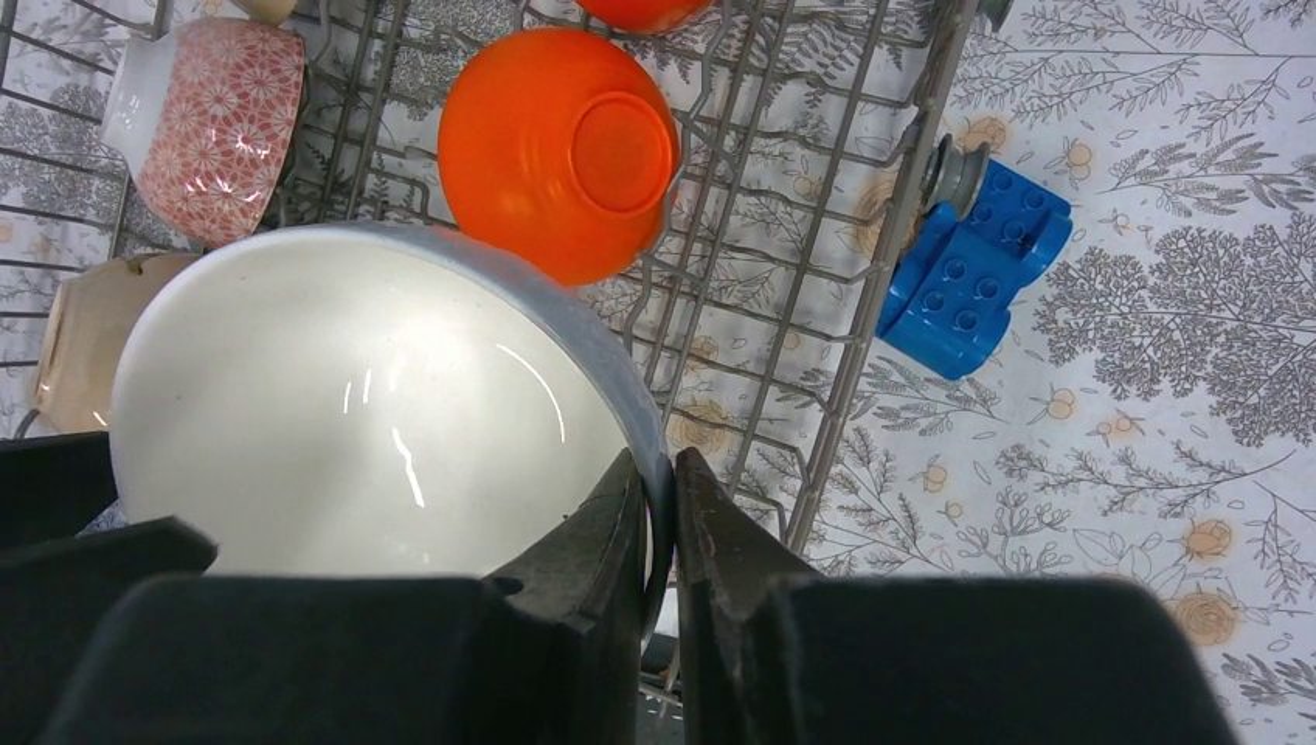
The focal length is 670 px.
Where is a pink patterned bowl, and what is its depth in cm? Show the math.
Pixel: (207, 84)
Endpoints: (109, 97), (286, 150)
Span in the image = sqrt((286 - 109)^2 + (150 - 97)^2) = 185 px
True span: about 7.4 cm
Distance = focal length * true span / span in the image = 670 * 7.4 / 185 = 26.8 cm
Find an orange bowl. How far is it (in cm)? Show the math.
Pixel: (559, 148)
Endpoints: (451, 93), (664, 203)
Span in the image = sqrt((664 - 451)^2 + (203 - 93)^2) = 240 px
True span: about 9.7 cm
Distance = focal length * true span / span in the image = 670 * 9.7 / 240 = 27.1 cm
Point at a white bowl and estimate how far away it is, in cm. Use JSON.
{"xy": [368, 422], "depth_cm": 17.8}
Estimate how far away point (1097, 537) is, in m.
0.326
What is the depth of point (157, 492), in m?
0.145
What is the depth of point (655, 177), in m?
0.275
